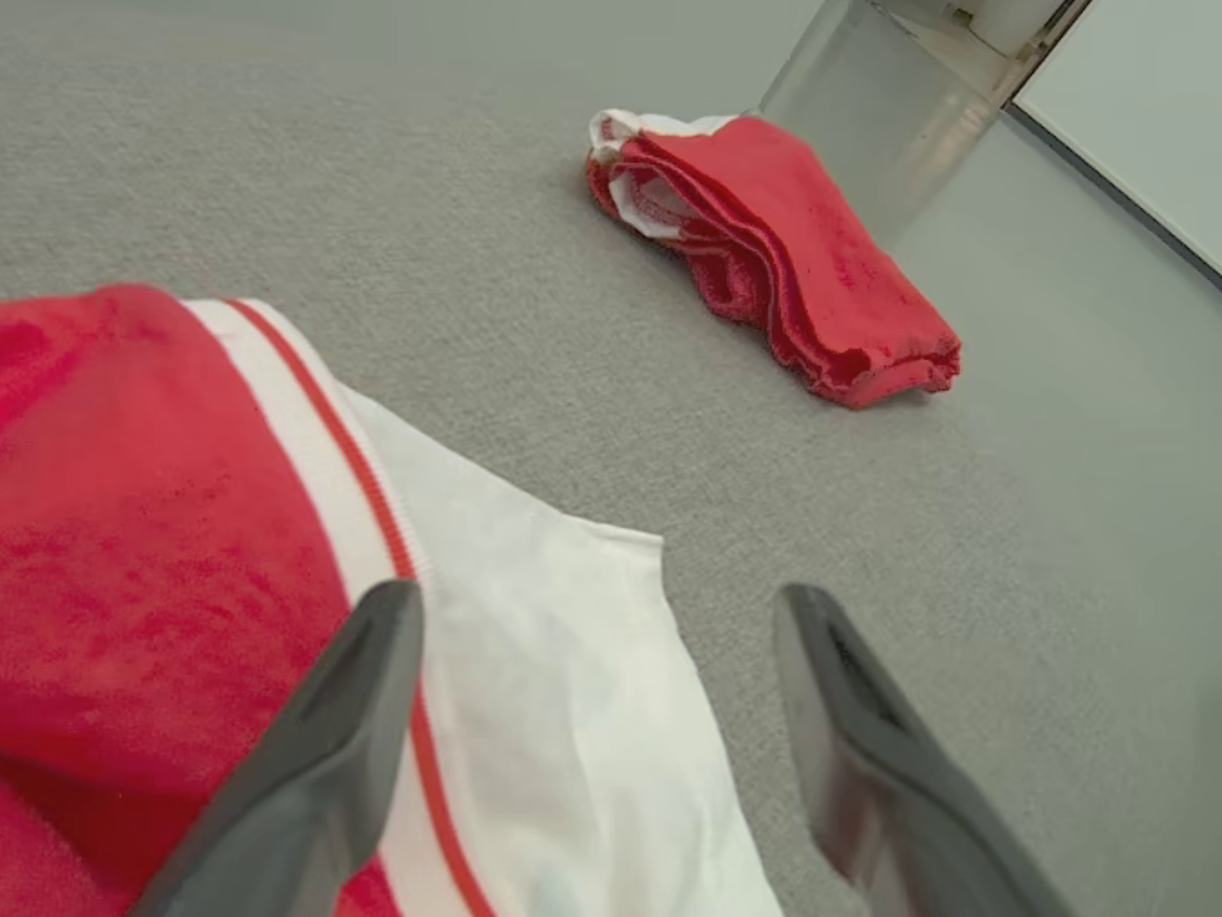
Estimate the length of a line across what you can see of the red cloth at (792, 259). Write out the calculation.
Real size ≈ 15.9 cm
Edges: (653, 127), (931, 391)
Size in the image = √((931 − 653)² + (391 − 127)²) = 383 px
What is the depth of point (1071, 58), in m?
3.34
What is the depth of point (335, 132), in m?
0.31
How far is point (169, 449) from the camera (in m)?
0.11
